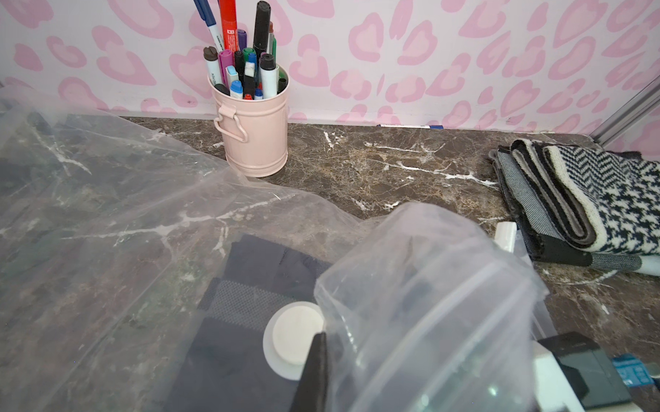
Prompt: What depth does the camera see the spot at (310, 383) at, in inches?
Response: Estimated at 2.7 in.

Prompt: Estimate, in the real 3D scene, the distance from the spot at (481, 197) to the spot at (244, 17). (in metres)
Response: Just about 0.436 m.

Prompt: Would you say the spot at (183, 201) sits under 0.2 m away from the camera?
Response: No.

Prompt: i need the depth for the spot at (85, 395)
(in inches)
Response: It's roughly 7.8 in from the lens.

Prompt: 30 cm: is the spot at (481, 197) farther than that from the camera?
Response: Yes.

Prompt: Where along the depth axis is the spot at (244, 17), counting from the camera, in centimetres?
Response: Looks like 33.7 cm.

